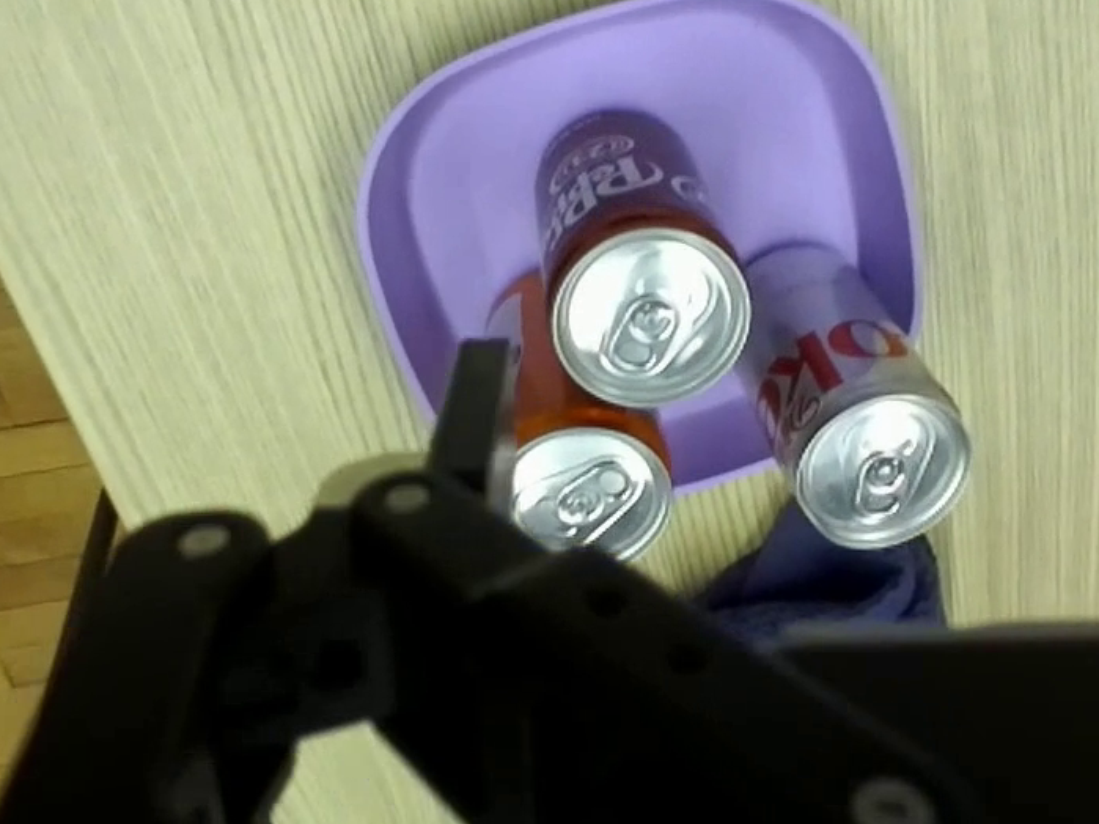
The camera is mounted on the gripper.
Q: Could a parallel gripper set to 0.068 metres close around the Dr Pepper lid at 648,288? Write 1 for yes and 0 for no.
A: 1
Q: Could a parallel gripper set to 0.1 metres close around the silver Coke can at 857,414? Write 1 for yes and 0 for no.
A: 1
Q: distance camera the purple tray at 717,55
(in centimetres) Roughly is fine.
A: 39 centimetres.
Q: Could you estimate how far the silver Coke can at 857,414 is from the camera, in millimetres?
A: 335 millimetres.
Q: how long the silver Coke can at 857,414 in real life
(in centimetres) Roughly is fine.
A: 11 centimetres.
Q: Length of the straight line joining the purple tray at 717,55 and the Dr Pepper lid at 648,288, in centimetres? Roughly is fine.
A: 12 centimetres.
